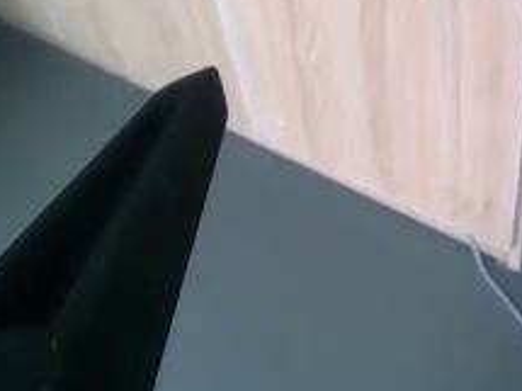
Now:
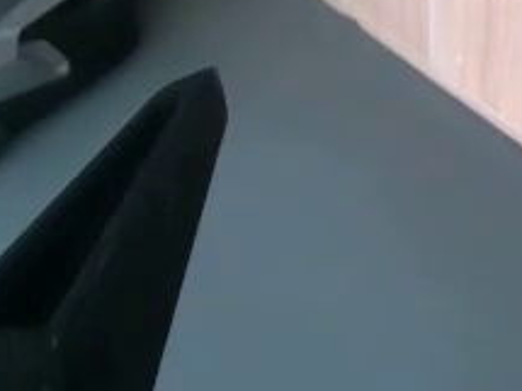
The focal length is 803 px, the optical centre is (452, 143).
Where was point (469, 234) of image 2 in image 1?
[330, 306]
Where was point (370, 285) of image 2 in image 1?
[232, 389]
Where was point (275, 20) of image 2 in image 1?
[75, 111]
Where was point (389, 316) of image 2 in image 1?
out of view
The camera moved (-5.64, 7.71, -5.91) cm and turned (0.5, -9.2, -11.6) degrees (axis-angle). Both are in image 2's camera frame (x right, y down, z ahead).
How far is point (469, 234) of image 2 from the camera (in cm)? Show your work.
In image 1: (330, 306)
Lens distortion: small
Without the rotation = (330, 306) rotated by (-0.5, 9.2, 11.6) degrees = (428, 296)
Parallax in y = 296 − 234 = 62 px
Pixels from centre = 296 − 143 = 153 px
Depth = (focal length × move down − pixels from centre × move ahead) ÷ parallax = (803 × 7.71 − 153 × (-5.91)) ÷ 62 = (6191.13 − (-904.23)) ÷ 62 = 7095.36 ÷ 62 = 114.4 cm
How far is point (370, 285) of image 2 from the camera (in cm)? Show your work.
In image 1: (232, 389)
Lens distortion: small
Without the rotation = (232, 389) rotated by (-0.5, 9.2, 11.6) degrees = (321, 353)
Parallax in y = 353 − 285 = 68 px
Pixels from centre = 353 − 143 = 210 px
Depth = (focal length × move down − pixels from centre × move ahead) ÷ parallax = (803 × 7.71 − 210 × (-5.91)) ÷ 68 = (6191.13 − (-1241.1)) ÷ 68 = 7432.23 ÷ 68 = 109.3 cm
